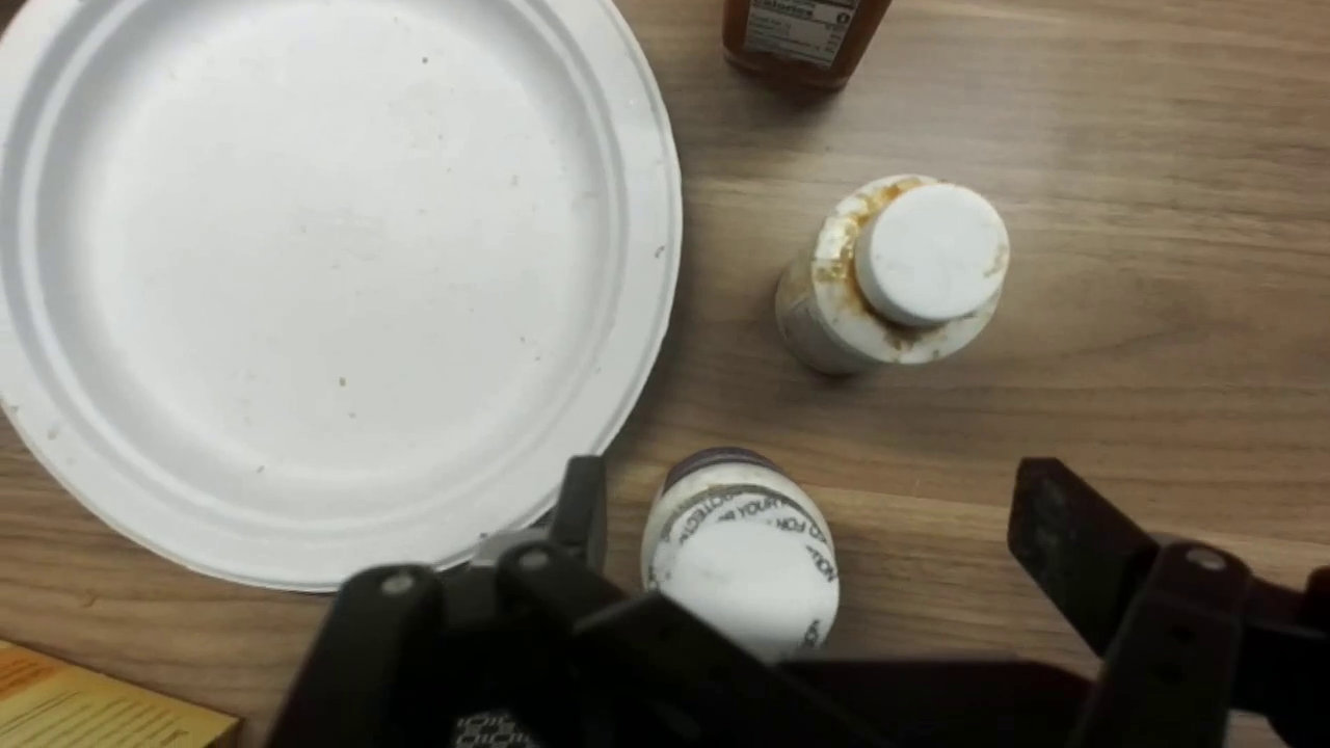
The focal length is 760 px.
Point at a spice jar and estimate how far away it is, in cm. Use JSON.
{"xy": [888, 292], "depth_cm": 14.4}
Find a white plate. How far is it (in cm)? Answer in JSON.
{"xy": [339, 190], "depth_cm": 24.2}
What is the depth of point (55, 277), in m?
0.233
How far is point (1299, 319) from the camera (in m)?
0.236
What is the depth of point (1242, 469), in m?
0.236
